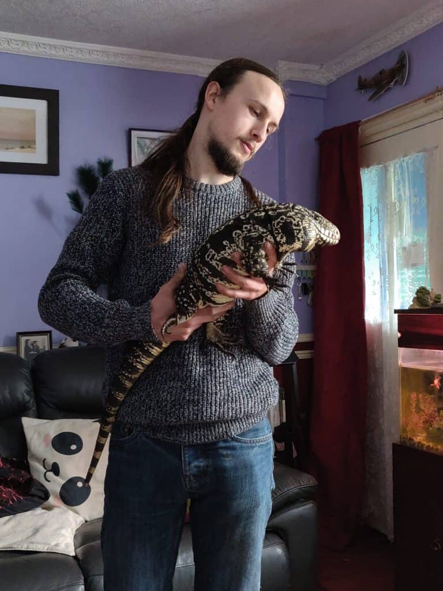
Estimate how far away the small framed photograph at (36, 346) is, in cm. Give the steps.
Edge pixels: (16, 345), (52, 345)
True span ≈ 20.3 cm
Span in pixels = 52 − 16 = 36 px
Focal length ≈ 580 px
Depth = focal length × true span ÷ span in pixels = 580 × 20.3 ÷ 36 = 327.1 cm
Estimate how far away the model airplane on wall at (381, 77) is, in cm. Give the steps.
Edge pixels: (356, 90), (409, 59)
True span ≈ 34.5 cm
Span in pixels = √((409 − 356)² + (90 − 59)²) = 61 px
Depth = focal length × true span ÷ span in pixels = 580 × 34.5 ÷ 61 = 328.0 cm
